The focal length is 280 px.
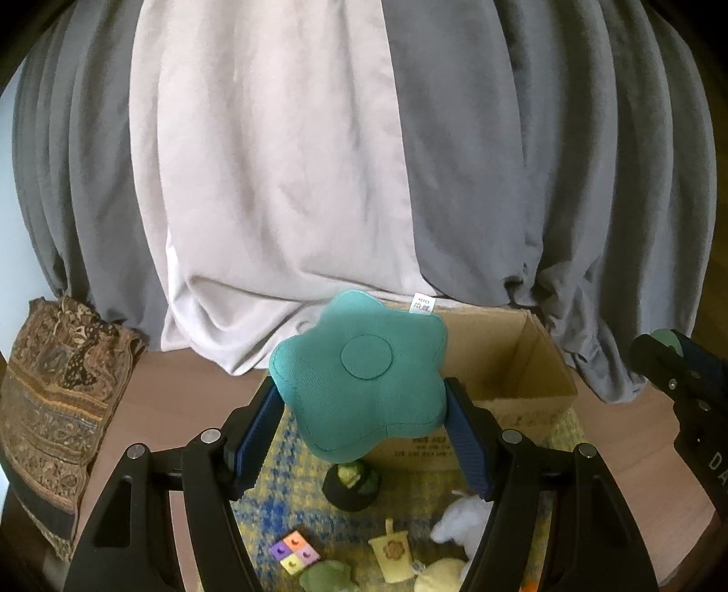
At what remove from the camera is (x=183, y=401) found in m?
0.398

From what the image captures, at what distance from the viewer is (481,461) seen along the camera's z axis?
6.8cm

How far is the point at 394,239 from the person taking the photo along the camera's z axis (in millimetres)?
477

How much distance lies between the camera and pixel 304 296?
0.466m

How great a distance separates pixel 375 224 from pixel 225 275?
232 mm

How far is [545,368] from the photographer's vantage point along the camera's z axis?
27.9 cm

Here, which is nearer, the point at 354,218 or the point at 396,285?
the point at 354,218

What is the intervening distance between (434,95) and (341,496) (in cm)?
51.2

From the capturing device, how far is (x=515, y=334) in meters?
0.345

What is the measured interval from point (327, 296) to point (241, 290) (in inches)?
5.94

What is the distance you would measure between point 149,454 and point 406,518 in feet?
0.983

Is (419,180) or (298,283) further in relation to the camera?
(298,283)

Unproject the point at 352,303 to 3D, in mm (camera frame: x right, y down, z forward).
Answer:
(-4, -3, 132)

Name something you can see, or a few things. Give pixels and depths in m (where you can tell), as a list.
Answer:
- yellow cup toy (392, 549): 0.199 m
- patterned cloth (50, 410)
- dark round toy (351, 484): 0.248 m
- coloured cube (294, 545): 0.213 m
- teal flower-shaped cushion (360, 369): 0.110 m
- open cardboard box (514, 364): 0.359 m

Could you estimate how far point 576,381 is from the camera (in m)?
0.407

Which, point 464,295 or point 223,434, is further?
point 464,295

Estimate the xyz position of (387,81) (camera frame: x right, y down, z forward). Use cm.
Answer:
(4.1, -34.3, 31.9)

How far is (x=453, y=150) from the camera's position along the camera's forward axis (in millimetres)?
336
